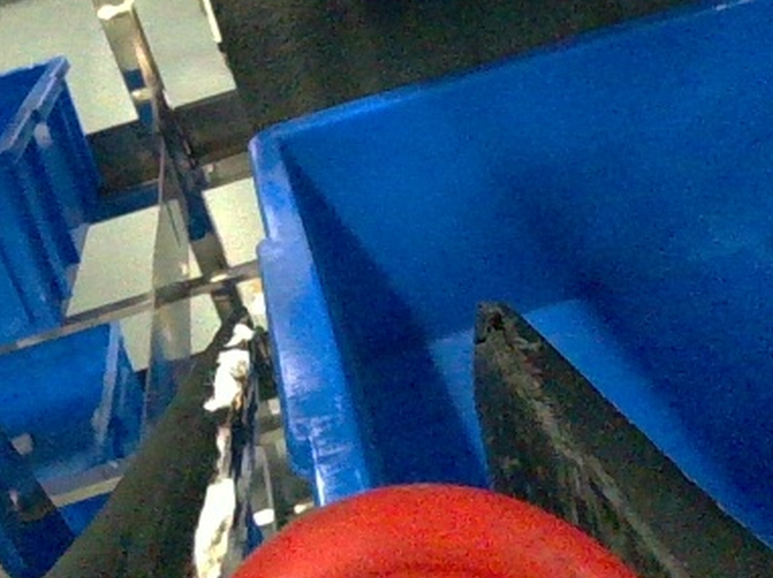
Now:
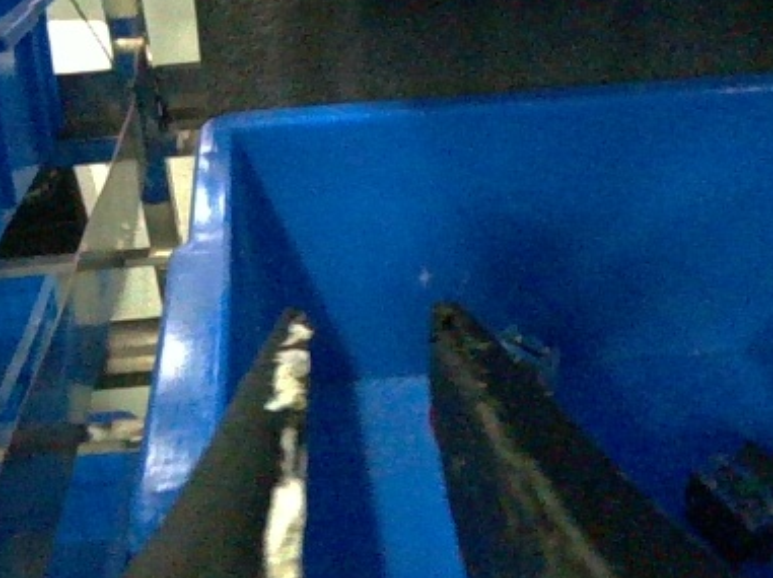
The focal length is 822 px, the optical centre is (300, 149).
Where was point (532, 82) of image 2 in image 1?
[528, 43]
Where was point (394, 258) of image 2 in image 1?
[441, 224]
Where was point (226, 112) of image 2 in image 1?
[266, 126]
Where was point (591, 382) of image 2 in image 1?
[640, 298]
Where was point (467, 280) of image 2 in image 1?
[510, 231]
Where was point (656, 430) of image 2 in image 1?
[706, 327]
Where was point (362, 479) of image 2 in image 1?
[456, 423]
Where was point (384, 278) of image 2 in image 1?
[436, 244]
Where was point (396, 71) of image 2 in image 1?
[408, 60]
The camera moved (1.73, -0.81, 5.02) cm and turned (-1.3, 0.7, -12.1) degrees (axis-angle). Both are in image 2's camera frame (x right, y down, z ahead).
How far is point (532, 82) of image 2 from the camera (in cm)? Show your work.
In image 1: (528, 43)
Lens distortion: small
Corrected for the turn = (528, 43) rotated by (1.3, -0.7, 12.1) degrees = (537, 74)
Shift in y = 74 - 82 = -8 px, too small to triangulate
Depth ~ 41.1 cm
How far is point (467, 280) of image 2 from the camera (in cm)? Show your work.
In image 1: (510, 231)
Lens distortion: small
Corrected for the turn = (510, 231) rotated by (1.3, -0.7, 12.1) degrees = (479, 253)
Shift in y = 253 - 280 = -27 px
Pixels from centre = 253 - 149 = 104 px
Depth = (focal length * move down - pixels from centre * move ahead) / shift = (822 * (-0.81) - 104 * 5.02) / (-27) = (-665.82 - 522.08) / (-27) = -1187.9 / (-27) = 44.0 cm
